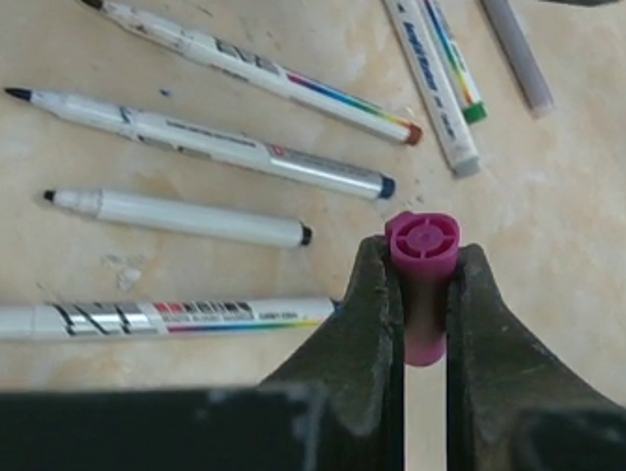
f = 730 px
Query: Tell me the distance from the viewpoint to the surface at [266, 126].
Result: Approx. 26.9 centimetres
Query: How far does the camera sit from the surface at [234, 113]?
Result: Approx. 26.4 centimetres
Query: between the surface at [70, 311] and the surface at [217, 172] which is further from camera
Result: The surface at [217, 172]
Query: In this picture, how far from the camera is the surface at [303, 303]?
Result: Approx. 25.0 centimetres
